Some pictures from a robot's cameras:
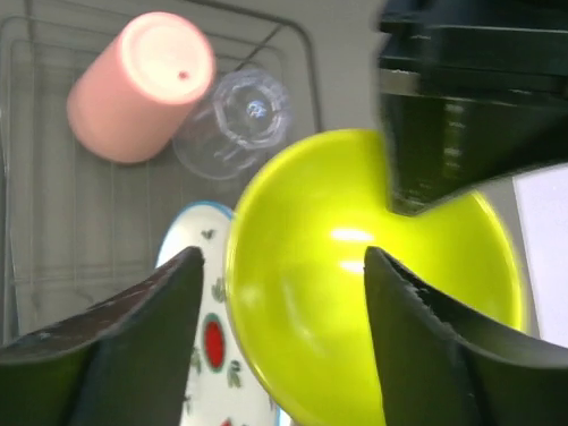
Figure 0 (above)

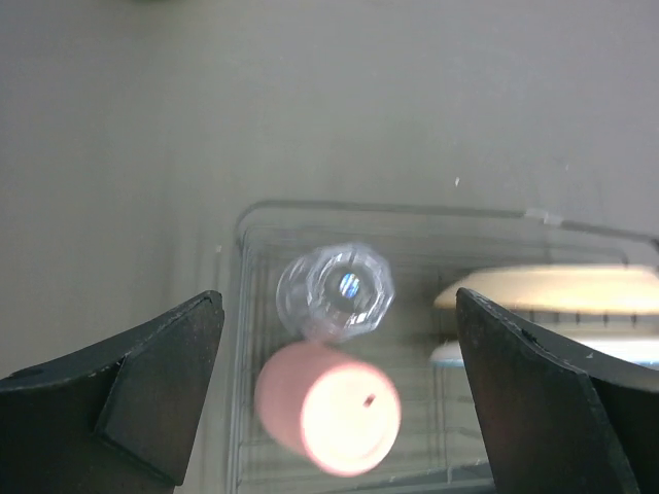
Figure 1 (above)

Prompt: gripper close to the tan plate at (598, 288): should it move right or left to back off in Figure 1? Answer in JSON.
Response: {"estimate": "left"}

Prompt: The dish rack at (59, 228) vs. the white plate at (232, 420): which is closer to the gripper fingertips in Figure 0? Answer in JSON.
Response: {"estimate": "white plate"}

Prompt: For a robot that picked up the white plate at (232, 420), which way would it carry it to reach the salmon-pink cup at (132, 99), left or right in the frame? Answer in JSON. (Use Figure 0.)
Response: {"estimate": "left"}

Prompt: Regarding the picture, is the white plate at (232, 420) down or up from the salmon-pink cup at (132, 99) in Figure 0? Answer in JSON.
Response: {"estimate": "down"}

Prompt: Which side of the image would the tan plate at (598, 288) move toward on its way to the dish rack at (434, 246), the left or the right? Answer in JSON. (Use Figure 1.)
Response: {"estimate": "left"}

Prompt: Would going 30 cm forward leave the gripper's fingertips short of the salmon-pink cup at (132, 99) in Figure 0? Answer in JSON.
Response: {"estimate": false}

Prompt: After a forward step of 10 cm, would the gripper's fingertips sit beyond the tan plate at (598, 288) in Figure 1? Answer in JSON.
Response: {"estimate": true}

